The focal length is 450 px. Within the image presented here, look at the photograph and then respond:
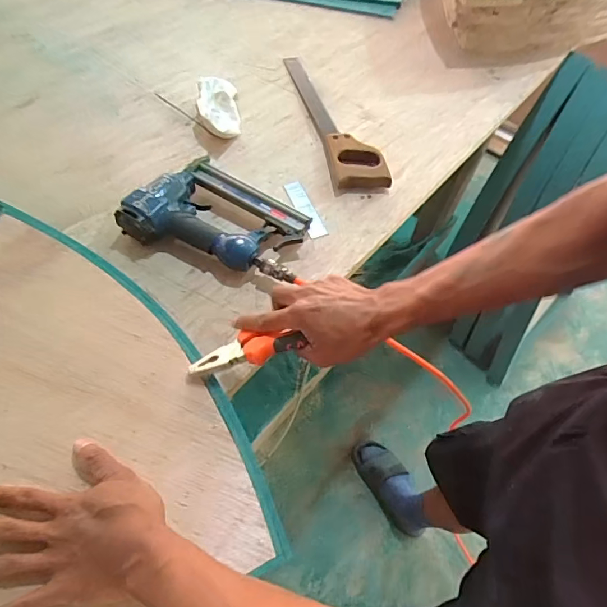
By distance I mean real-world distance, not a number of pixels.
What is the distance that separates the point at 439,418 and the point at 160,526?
1.140 m

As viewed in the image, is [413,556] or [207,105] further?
[413,556]

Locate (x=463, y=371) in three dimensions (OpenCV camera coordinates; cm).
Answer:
(51.4, 22.0, 144.0)

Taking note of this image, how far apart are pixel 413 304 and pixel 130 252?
40.8 centimetres

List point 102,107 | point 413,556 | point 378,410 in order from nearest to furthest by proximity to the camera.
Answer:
point 102,107
point 413,556
point 378,410

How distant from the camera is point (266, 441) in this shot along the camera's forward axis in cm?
121.4

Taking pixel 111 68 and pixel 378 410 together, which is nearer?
pixel 111 68

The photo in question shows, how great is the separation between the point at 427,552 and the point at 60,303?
3.621ft

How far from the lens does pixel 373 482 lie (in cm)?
122.4

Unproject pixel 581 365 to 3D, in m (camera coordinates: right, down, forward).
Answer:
(0.926, 0.206, 1.489)

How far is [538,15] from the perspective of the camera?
862 millimetres

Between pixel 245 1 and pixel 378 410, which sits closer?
pixel 245 1

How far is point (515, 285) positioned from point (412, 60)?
0.719m

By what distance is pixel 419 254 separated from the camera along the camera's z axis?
1528mm

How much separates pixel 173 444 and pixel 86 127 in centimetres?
58.2

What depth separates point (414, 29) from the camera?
3.225 feet

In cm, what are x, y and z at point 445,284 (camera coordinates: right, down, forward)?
(12.9, -1.7, 40.7)

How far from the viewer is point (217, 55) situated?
88.0cm

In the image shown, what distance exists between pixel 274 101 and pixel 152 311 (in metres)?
0.504

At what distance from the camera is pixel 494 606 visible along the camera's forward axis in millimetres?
439

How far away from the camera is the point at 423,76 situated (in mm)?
888

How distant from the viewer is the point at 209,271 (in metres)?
0.616

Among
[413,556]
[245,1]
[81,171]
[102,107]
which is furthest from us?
[413,556]
